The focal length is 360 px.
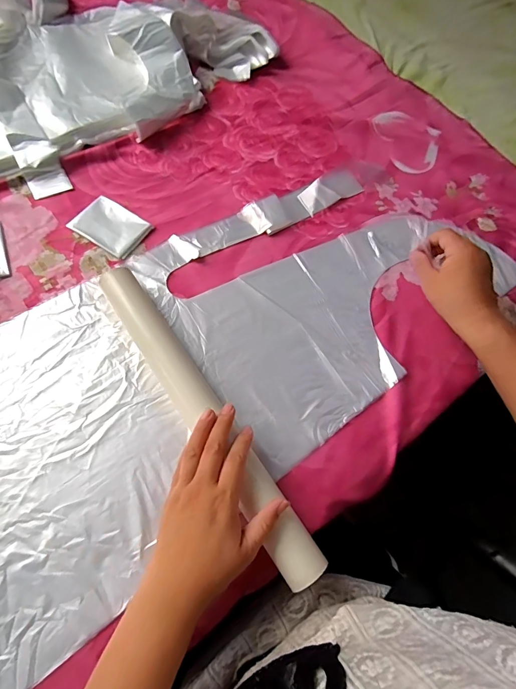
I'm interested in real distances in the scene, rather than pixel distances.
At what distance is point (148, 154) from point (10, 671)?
0.58 metres

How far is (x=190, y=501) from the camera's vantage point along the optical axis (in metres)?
0.30

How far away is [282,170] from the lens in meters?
0.53

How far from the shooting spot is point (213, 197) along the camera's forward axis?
501 millimetres

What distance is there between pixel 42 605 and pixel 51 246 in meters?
0.37

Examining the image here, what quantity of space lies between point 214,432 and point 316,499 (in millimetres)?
132

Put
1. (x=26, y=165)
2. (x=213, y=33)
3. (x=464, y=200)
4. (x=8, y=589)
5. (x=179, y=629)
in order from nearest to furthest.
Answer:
(x=179, y=629) → (x=8, y=589) → (x=26, y=165) → (x=464, y=200) → (x=213, y=33)

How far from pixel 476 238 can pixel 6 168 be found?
0.64 m

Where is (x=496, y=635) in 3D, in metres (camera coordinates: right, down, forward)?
(0.150, 0.183, 0.228)

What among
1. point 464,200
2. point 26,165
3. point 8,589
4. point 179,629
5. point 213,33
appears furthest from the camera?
point 213,33

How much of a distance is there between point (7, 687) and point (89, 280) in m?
0.38

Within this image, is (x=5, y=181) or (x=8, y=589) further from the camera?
(x=5, y=181)

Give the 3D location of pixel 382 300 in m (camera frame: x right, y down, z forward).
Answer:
(0.159, -0.057, 0.464)

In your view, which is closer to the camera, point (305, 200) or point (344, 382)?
point (344, 382)

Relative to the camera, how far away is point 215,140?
0.54 m

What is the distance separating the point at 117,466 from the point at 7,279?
255 mm

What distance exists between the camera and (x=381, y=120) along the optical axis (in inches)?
22.85

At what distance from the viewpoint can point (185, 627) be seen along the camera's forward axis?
256 mm

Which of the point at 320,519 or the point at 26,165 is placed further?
the point at 26,165

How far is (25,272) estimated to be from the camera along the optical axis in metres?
0.43

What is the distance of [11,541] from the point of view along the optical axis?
0.32m

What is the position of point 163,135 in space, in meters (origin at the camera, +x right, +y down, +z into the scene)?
(-0.138, -0.305, 0.530)

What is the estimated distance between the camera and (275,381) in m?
0.41
